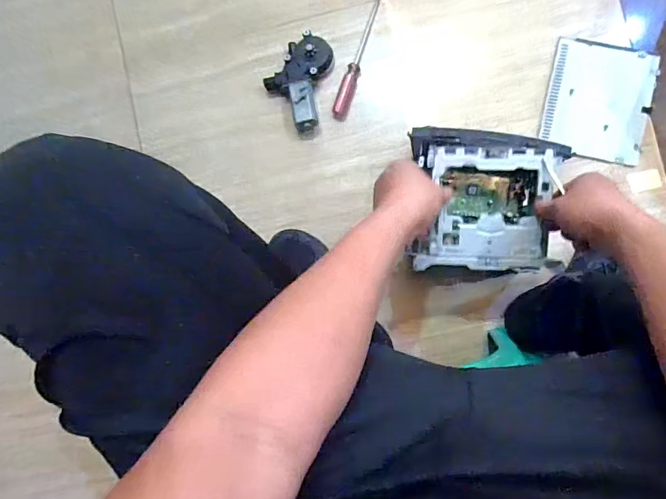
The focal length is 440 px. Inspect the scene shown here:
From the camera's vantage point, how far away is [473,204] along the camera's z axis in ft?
2.165

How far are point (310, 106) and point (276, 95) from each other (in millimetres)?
69

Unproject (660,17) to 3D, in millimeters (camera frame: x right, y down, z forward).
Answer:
(507, -359, 638)

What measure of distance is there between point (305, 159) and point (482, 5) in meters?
0.384

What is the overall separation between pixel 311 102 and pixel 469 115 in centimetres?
25.7

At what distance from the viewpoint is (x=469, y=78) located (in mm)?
711

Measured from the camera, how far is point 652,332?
1.013 ft

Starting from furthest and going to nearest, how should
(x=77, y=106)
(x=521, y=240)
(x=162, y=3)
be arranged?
1. (x=77, y=106)
2. (x=162, y=3)
3. (x=521, y=240)

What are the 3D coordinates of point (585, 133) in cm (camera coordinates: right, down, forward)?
(39.1, -17.9, 65.0)

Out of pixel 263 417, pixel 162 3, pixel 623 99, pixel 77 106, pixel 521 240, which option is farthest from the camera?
pixel 77 106

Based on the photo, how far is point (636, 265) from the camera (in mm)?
337

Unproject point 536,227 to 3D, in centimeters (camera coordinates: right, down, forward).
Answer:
(23.7, -2.6, 49.3)

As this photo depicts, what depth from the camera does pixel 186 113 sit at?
0.735 m

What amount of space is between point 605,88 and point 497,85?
164 millimetres

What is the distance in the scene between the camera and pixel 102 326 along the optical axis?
31.8cm

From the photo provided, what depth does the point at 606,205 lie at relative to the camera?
0.374m

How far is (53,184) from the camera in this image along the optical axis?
12.72 inches

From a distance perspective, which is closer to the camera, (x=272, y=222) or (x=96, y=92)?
(x=272, y=222)

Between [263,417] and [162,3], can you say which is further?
[162,3]

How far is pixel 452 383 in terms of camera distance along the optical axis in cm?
36.2

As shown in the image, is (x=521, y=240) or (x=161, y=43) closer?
(x=521, y=240)

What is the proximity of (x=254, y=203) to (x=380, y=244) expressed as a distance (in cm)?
42.1

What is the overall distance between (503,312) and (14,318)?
1.924 ft
